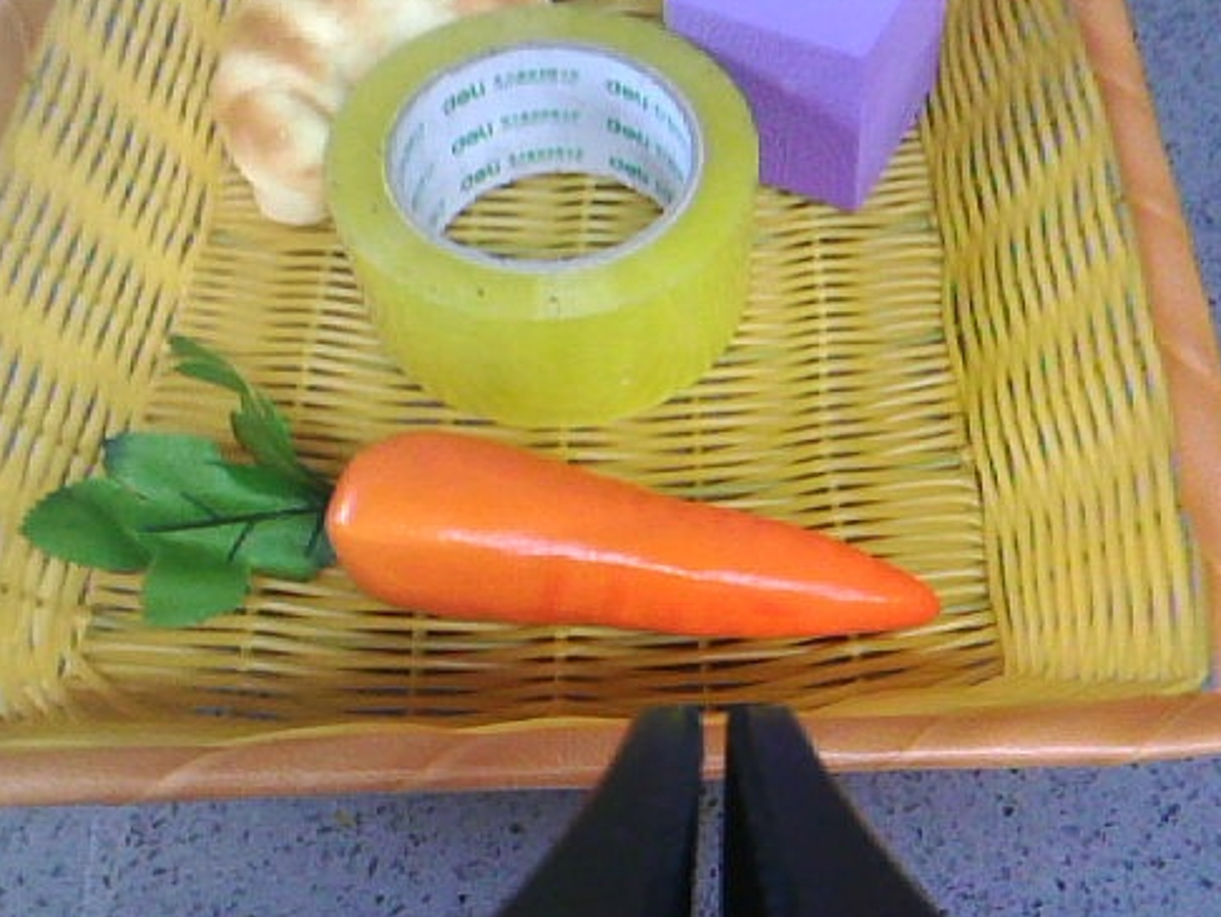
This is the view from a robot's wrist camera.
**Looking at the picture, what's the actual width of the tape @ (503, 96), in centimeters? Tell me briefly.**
The estimated width of the tape @ (503, 96) is 10.4 cm.

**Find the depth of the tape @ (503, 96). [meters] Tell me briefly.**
Relative to the camera, the tape @ (503, 96) sits at a depth of 0.349 m.

